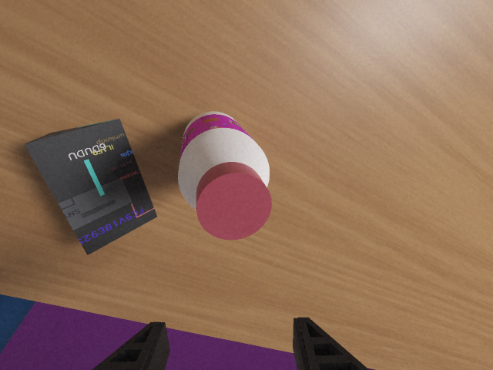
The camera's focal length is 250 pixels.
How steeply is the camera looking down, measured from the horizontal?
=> 64 degrees.
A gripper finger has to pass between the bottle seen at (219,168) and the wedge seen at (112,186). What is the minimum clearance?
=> 36 mm.
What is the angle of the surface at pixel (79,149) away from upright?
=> 55 degrees.
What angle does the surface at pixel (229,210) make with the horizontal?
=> 0 degrees.
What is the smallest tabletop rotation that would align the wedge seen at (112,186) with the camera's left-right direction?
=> 80 degrees.
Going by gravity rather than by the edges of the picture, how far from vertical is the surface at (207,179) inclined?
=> 0 degrees.
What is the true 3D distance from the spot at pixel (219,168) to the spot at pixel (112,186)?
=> 117 mm.
